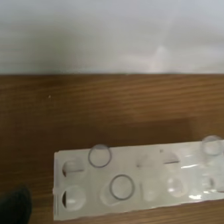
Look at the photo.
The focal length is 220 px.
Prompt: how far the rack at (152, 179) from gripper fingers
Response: 0.096 m

